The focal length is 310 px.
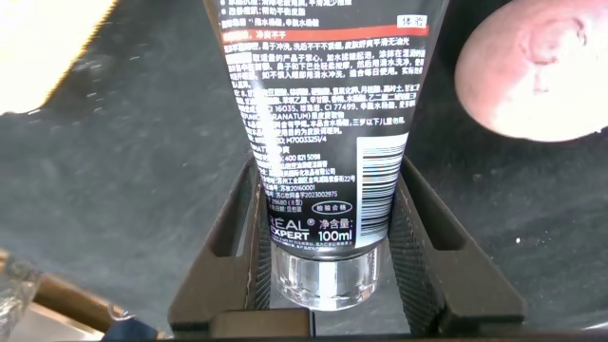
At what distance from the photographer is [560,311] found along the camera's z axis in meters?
0.282

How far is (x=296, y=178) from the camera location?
8.9cm

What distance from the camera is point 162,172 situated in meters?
0.224

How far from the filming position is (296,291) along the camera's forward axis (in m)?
0.106

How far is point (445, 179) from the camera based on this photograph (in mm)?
205

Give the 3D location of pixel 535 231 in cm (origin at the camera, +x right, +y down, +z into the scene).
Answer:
(17.7, 4.6, 22.6)

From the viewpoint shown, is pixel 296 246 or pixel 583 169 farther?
pixel 583 169

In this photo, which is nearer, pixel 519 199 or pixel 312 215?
pixel 312 215

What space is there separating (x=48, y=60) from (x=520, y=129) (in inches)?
10.01

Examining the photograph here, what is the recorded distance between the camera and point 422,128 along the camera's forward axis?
0.617ft

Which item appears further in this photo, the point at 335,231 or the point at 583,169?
the point at 583,169

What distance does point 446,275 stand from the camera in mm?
71

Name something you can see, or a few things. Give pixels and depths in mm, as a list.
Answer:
- tube (318, 123): 82 mm

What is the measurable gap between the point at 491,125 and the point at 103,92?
225mm

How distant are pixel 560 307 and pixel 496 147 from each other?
0.203 meters

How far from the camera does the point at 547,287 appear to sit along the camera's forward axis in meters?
0.263

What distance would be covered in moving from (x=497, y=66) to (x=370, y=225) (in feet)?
0.309

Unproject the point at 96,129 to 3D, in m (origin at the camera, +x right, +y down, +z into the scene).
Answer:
(-0.138, -0.028, 0.209)
